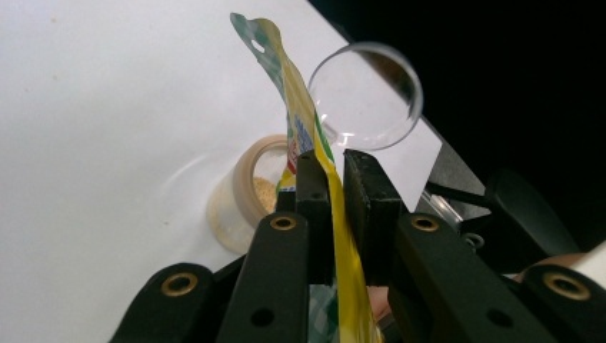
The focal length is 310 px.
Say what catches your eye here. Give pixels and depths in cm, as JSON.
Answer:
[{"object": "lid", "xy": [372, 92], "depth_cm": 21.6}]

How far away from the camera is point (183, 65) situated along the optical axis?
326 mm

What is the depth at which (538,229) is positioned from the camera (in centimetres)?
38.9

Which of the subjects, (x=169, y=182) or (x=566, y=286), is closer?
(x=566, y=286)

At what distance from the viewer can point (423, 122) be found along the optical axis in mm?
497

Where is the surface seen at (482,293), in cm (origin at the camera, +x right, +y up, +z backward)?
(3.1, -2.1, -5.3)

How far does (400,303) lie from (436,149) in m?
0.462

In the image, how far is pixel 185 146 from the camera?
0.972 feet

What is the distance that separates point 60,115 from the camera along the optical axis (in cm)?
25.4

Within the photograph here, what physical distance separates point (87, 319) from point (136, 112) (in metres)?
0.173

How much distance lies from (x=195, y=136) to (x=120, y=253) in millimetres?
123

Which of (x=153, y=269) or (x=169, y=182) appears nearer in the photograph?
(x=153, y=269)

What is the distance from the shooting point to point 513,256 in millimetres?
408

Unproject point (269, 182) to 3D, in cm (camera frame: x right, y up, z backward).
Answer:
(-3.5, -1.1, -32.4)

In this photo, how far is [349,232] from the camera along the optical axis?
0.089 m

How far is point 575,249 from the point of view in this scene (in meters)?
0.413

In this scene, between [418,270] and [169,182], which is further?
[169,182]
